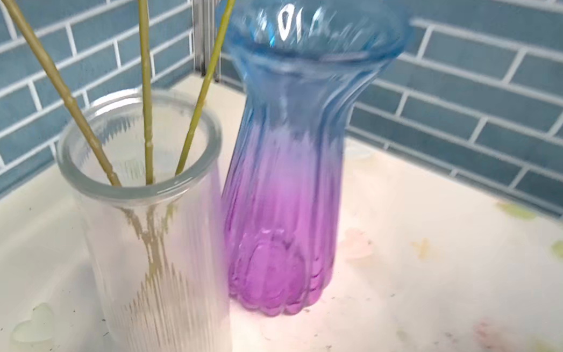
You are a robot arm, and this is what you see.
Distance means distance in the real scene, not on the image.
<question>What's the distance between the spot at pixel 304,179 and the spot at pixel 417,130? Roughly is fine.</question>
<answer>roughly 341 millimetres</answer>
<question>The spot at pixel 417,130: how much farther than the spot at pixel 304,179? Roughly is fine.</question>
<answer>Estimated 291 millimetres.</answer>
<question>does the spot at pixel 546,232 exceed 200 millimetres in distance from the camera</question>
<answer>yep</answer>
